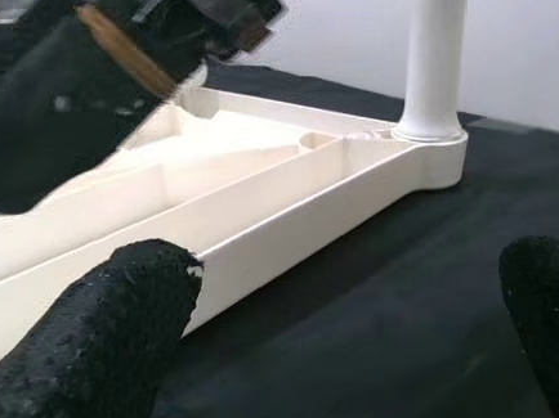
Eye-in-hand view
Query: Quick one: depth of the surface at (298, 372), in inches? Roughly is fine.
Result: 8 inches
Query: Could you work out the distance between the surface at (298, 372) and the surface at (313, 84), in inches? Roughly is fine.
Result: 20 inches
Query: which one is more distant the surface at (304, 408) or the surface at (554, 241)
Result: The surface at (304, 408)
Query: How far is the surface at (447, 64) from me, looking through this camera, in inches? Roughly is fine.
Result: 14 inches
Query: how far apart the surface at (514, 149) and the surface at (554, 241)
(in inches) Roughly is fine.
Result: 15 inches
